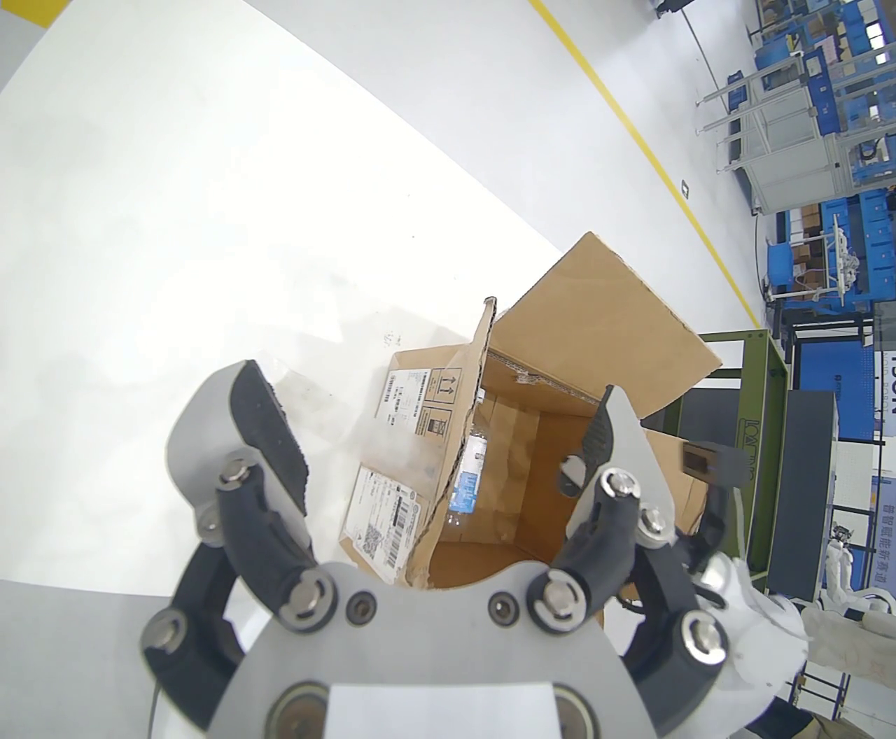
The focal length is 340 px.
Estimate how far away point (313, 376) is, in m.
0.370
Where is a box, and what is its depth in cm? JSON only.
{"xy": [589, 327], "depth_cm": 30.2}
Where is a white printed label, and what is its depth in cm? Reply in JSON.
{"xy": [383, 511], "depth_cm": 31.9}
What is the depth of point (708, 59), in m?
2.831
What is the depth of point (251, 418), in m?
0.090
